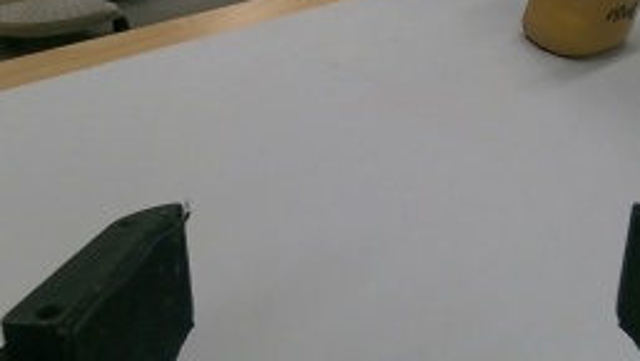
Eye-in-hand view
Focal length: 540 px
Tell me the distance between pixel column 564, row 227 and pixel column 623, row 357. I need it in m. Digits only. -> 0.074
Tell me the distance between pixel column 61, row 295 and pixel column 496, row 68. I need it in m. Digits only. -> 0.369
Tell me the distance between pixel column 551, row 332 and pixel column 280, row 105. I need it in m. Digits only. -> 0.217
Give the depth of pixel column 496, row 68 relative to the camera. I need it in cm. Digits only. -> 38.7
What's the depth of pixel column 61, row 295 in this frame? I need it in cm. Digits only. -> 6.9
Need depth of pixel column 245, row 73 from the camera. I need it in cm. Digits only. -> 39.2
